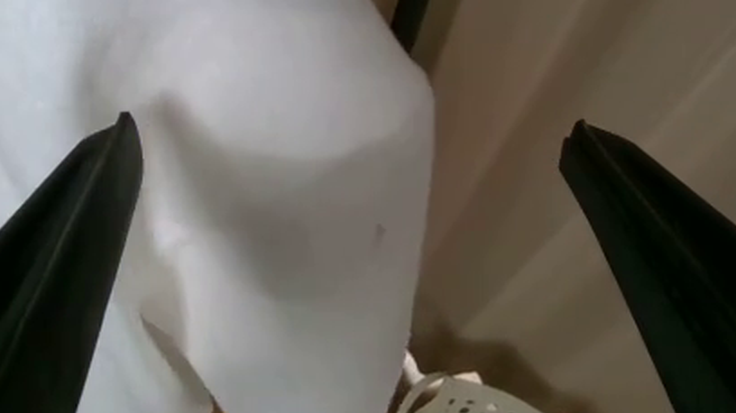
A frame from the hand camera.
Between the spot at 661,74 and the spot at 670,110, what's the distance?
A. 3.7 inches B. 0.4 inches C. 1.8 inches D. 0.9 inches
C. 1.8 inches
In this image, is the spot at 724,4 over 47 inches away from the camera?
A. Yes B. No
B. No
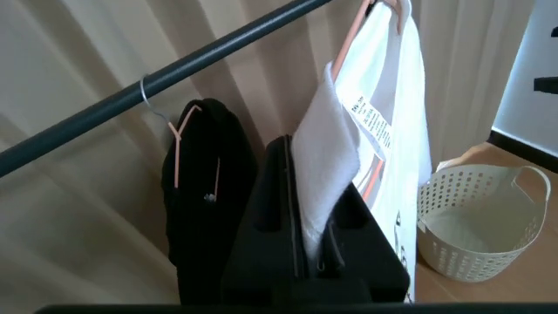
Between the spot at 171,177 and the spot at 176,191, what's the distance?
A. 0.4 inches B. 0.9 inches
B. 0.9 inches
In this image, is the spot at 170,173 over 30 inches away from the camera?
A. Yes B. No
B. No
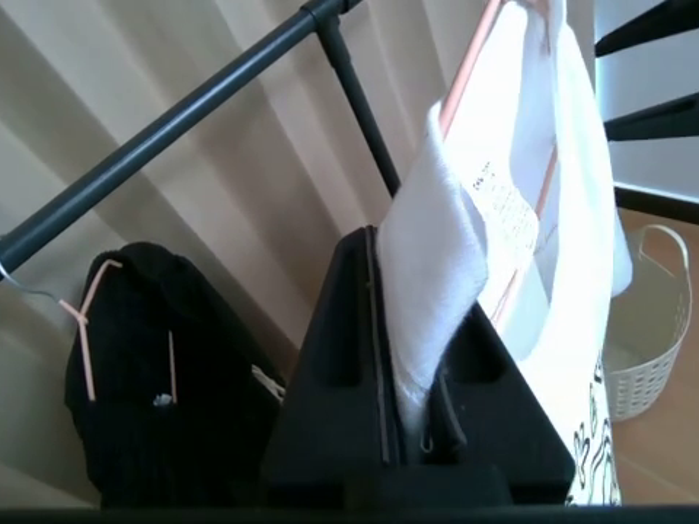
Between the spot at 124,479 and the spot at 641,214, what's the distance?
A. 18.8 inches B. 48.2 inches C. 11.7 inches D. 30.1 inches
B. 48.2 inches
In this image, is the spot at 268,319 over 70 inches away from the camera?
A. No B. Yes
A. No
